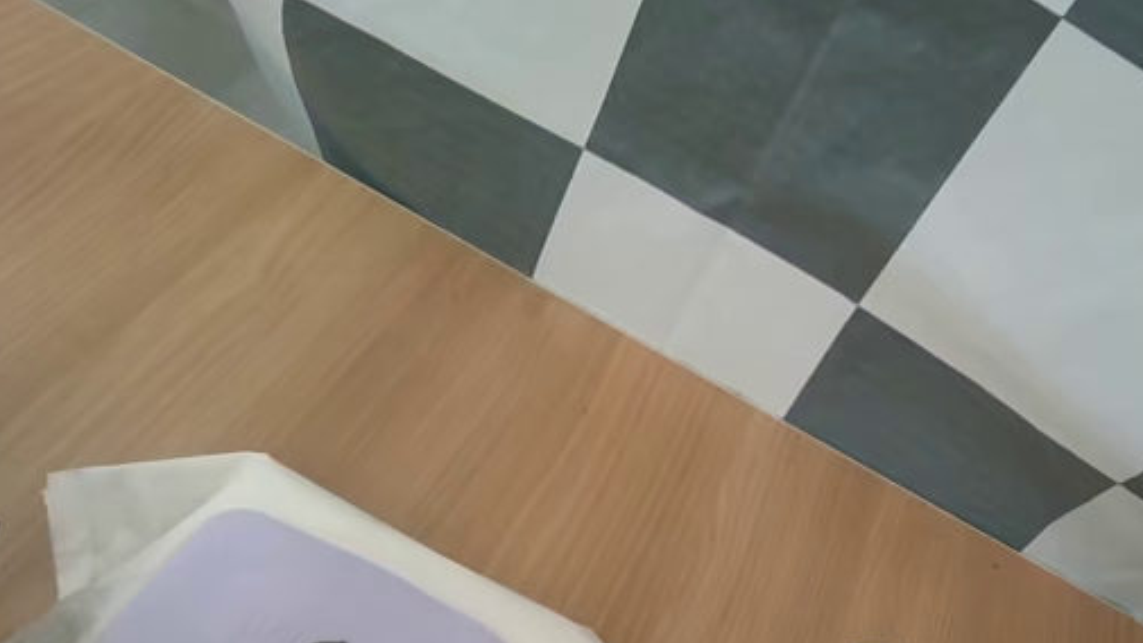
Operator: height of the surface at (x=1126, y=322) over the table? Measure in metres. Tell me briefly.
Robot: Its height is 0.150 m.
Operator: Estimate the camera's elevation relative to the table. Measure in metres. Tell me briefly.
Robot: The camera is at 0.355 m.
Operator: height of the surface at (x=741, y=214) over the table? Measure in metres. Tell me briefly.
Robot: Its height is 0.087 m.
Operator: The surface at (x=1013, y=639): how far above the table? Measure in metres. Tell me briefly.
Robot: Its height is 0.000 m.
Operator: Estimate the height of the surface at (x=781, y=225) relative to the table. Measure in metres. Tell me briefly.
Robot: Its height is 0.092 m.
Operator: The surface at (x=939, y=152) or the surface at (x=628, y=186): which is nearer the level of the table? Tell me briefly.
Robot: It's the surface at (x=628, y=186).
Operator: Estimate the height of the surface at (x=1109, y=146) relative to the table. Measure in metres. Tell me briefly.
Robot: It's 0.203 m up.
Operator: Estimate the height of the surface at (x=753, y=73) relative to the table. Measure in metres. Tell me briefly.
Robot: Its height is 0.146 m.
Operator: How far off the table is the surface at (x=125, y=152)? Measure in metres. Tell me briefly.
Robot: Its height is 0.000 m.
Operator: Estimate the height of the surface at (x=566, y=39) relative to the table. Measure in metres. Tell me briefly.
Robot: It's 0.118 m up.
